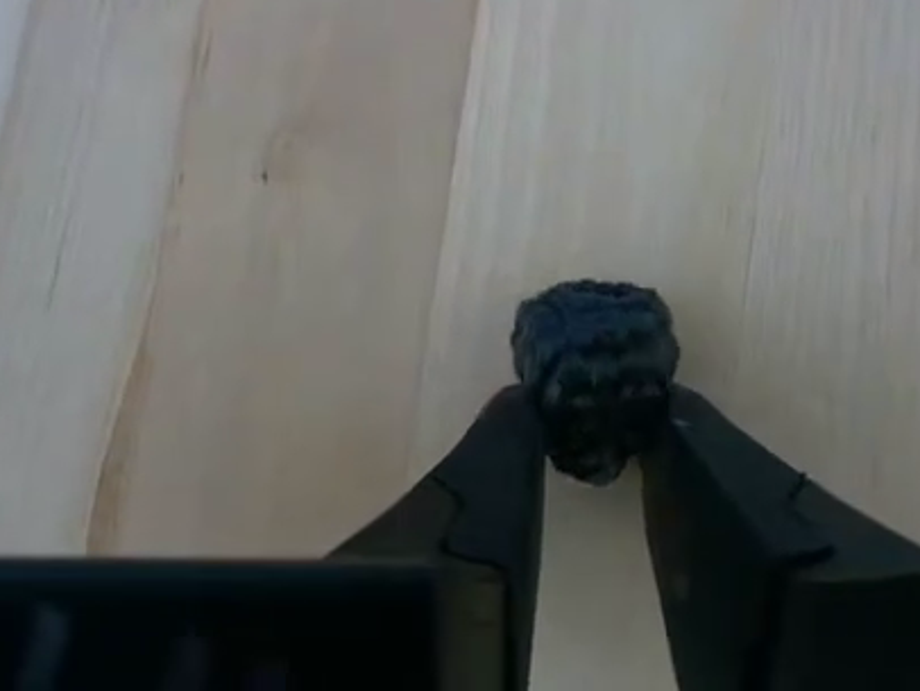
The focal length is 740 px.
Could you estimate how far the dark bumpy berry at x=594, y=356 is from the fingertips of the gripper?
24 millimetres.
